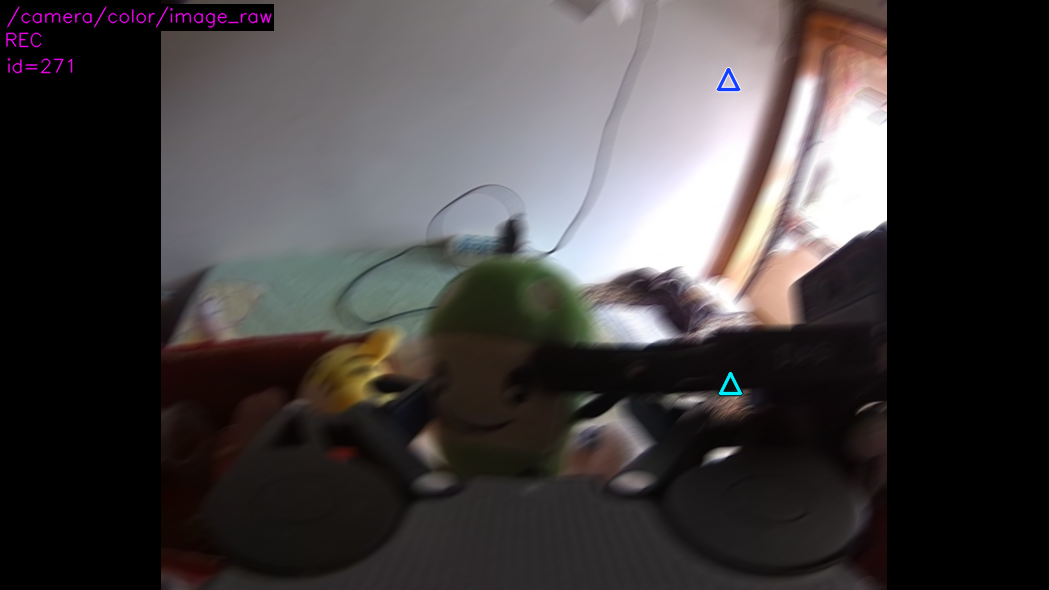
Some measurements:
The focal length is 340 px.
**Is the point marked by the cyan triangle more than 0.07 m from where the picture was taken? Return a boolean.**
True

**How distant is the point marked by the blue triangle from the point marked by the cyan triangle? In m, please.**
1.149

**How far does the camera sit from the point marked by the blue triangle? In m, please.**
0.776

